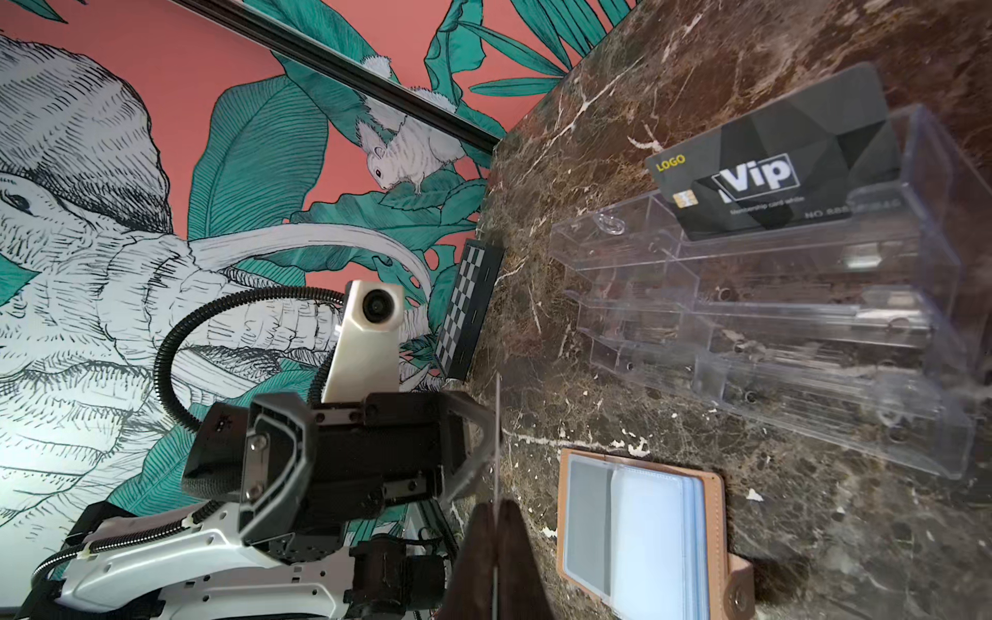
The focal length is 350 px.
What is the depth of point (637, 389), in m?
0.295
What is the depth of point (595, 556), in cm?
28.4
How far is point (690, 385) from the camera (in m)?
0.253
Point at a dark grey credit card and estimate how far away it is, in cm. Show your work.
Pixel: (770, 173)
Opposite edges: (757, 109), (807, 223)
Size in pixels = √((807 - 757)² + (223 - 109)²) = 124 px
True size ≈ 5.2 cm
Distance from the camera = focal length · true size / size in pixels = 350 · 5.2 / 124 = 14.7 cm
